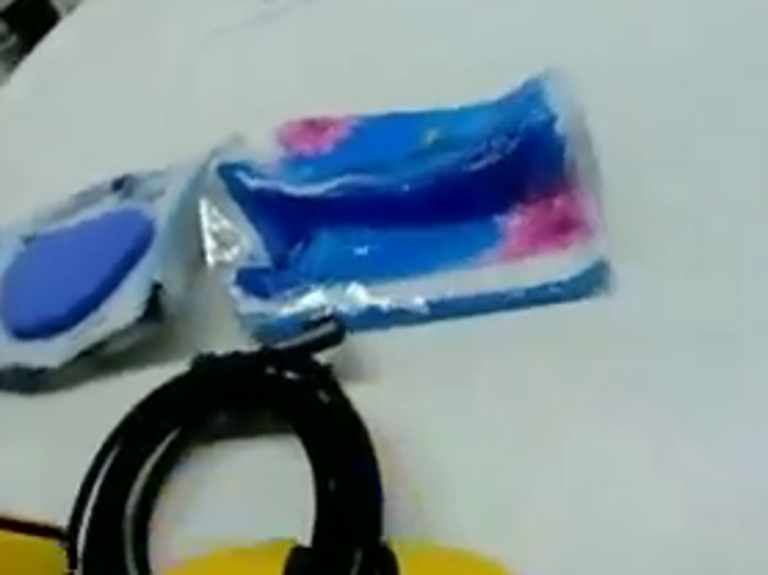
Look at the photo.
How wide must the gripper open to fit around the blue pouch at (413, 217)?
144 mm or so.
